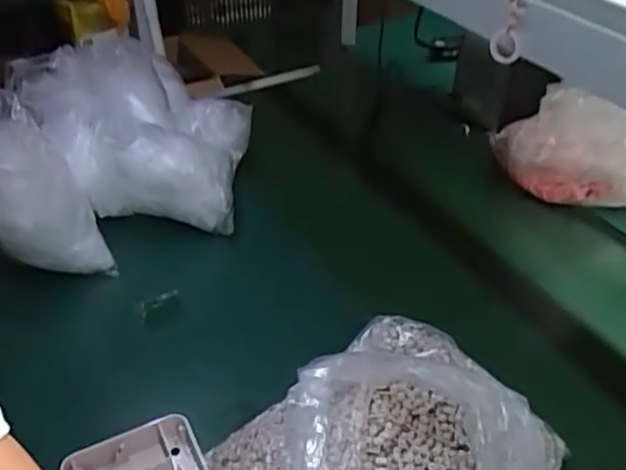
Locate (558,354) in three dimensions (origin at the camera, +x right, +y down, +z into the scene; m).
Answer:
(0.299, 0.146, 0.793)

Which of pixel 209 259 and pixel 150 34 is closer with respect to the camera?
pixel 209 259

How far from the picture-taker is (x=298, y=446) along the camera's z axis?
553mm

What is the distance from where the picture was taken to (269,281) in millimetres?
841

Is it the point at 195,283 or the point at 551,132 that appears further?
the point at 551,132

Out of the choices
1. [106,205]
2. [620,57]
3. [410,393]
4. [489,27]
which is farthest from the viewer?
[106,205]

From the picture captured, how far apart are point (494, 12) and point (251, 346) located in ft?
1.76

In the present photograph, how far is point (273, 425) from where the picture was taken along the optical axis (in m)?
0.60

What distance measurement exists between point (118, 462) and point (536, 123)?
80.1cm

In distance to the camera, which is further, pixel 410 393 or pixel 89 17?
pixel 89 17

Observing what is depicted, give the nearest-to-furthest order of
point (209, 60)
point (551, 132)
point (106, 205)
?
point (106, 205)
point (551, 132)
point (209, 60)

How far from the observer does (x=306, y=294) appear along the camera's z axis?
826mm

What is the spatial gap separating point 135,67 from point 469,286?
562 mm

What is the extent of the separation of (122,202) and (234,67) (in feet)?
3.82

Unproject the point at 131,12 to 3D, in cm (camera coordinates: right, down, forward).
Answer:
(-29.2, -35.8, 104.1)

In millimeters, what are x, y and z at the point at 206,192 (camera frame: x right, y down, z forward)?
(-142, -56, 853)

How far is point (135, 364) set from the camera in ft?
2.99

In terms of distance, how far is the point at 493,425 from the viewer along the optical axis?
504 millimetres

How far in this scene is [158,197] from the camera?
844mm

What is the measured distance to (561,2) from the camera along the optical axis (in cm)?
42.0

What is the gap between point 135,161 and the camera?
0.83 meters

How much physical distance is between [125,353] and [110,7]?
55.2cm

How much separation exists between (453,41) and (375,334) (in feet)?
2.85
